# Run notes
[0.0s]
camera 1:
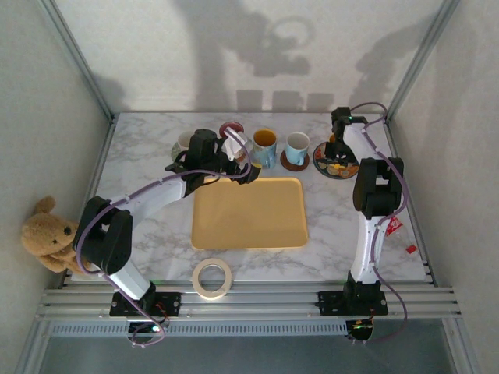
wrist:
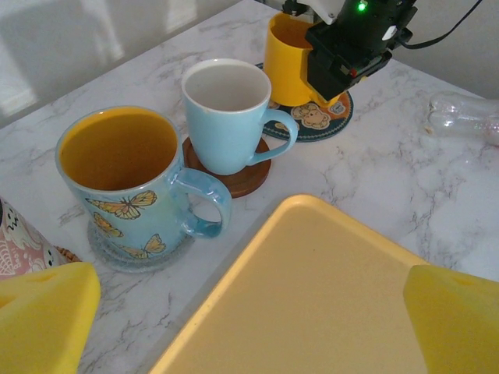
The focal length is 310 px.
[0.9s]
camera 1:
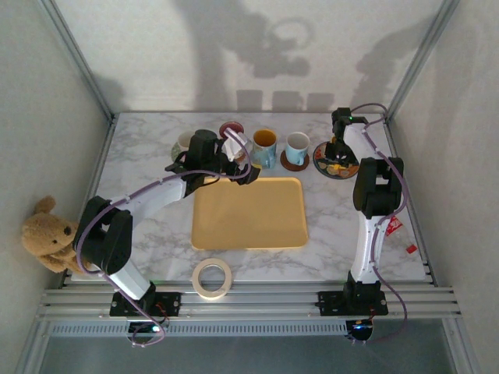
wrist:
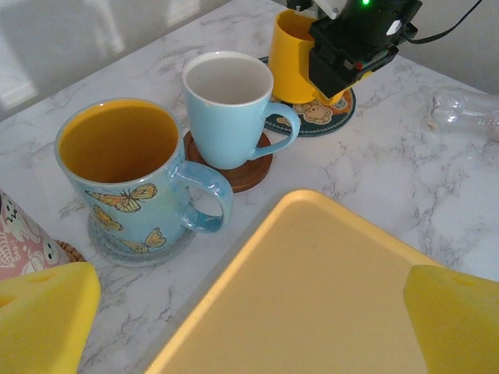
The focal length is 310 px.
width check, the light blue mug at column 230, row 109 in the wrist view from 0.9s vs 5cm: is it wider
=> yes
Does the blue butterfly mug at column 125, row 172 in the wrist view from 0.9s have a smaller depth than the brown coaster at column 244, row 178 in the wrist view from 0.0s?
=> yes
